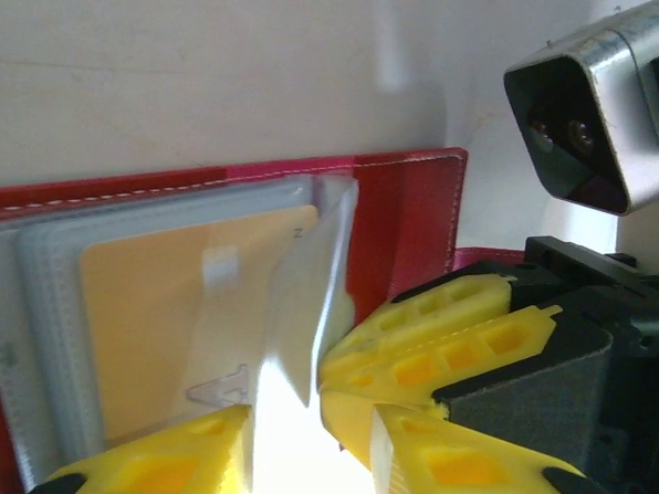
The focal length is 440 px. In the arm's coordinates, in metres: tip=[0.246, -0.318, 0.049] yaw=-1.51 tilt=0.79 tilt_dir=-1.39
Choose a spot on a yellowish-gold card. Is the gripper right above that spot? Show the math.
Yellowish-gold card: at (176, 297)
Going straight down, the gripper lands at: (253, 385)
Offset right in the image ≈ -0.017 m
Offset up in the image ≈ 0.030 m
Image right, in the arm's axes = (cos(yaw), sin(yaw)) = (cos(-1.51), sin(-1.51)) = (0.061, -0.998)
Image up, in the arm's axes = (-sin(yaw), cos(yaw)) = (0.998, 0.061)
Move = offset right * image right + offset up * image up = -0.017 * (0.061, -0.998) + 0.030 * (0.998, 0.061) = (0.029, 0.019) m
Goal = tip + move = (0.246, -0.318) + (0.029, 0.019) = (0.275, -0.299) m
Distance to move = sqrt(0.029^2 + 0.019^2) = 0.035 m
Lined up (within 0.02 m)? 0.035 >= 0.02, so no
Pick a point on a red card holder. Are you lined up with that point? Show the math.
Red card holder: at (401, 248)
Going straight down, the gripper lands at: (253, 385)
Offset right in the image ≈ 0.065 m
Offset up in the image ≈ 0.019 m
Image right, in the arm's axes = (cos(yaw), sin(yaw)) = (cos(-1.51), sin(-1.51)) = (0.061, -0.998)
Image up, in the arm's axes = (-sin(yaw), cos(yaw)) = (0.998, 0.061)
Move = offset right * image right + offset up * image up = 0.065 * (0.061, -0.998) + 0.019 * (0.998, 0.061) = (0.023, -0.064) m
Goal = tip + move = (0.246, -0.318) + (0.023, -0.064) = (0.269, -0.382) m
Distance to move = sqrt(0.023^2 + (-0.064)^2) = 0.068 m
Lined up (within 0.02 m)? 0.068 >= 0.02, so no
